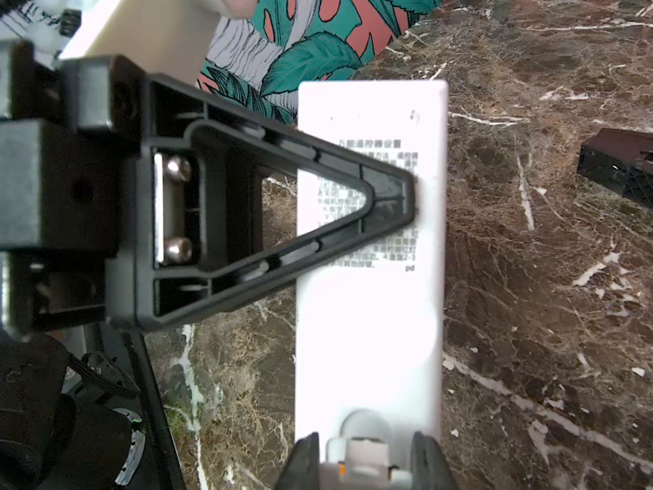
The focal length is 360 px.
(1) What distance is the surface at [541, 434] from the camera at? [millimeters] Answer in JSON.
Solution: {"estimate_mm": 200}
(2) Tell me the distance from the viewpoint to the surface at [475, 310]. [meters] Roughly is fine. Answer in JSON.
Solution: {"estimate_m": 0.26}
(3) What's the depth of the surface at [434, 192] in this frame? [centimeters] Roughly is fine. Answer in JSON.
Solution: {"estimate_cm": 11}
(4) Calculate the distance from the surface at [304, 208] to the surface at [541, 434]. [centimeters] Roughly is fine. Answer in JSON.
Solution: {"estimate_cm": 20}
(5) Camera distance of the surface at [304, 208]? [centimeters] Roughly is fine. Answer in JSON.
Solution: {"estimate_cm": 12}
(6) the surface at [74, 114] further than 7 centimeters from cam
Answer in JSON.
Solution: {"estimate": true}
